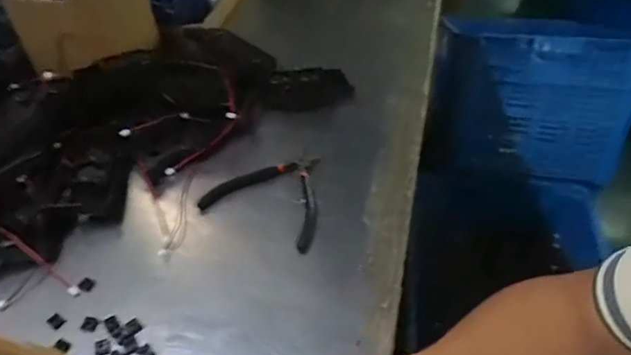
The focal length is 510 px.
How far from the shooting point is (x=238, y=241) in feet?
1.671

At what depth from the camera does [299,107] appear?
669 millimetres

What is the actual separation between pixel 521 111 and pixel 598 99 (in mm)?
149

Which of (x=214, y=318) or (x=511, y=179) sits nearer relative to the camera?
(x=214, y=318)

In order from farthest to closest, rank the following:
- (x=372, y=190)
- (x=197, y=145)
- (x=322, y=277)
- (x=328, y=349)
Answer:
(x=197, y=145), (x=372, y=190), (x=322, y=277), (x=328, y=349)

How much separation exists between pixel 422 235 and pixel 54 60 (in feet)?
3.753

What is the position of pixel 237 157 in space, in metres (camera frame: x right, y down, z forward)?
(-0.097, -0.025, 0.625)

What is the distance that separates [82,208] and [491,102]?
961 mm

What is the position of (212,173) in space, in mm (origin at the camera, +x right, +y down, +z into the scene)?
(-124, -5, 611)

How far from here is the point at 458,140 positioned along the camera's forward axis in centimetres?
133.0

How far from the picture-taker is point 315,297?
464mm

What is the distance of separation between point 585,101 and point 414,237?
0.590 m

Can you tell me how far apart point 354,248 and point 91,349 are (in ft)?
0.839

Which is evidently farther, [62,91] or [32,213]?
[62,91]

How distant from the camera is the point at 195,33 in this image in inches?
32.24

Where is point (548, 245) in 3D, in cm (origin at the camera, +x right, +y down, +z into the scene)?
(63.3, 18.7, 144.6)

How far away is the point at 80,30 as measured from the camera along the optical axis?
2.245 ft

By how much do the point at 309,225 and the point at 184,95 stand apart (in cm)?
25.2

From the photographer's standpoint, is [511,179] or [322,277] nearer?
[322,277]

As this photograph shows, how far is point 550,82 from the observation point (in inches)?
43.41

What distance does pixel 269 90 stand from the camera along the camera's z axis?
67.7 centimetres

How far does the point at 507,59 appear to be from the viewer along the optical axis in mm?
1108

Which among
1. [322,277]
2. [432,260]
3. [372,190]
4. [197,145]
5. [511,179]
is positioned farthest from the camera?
[432,260]
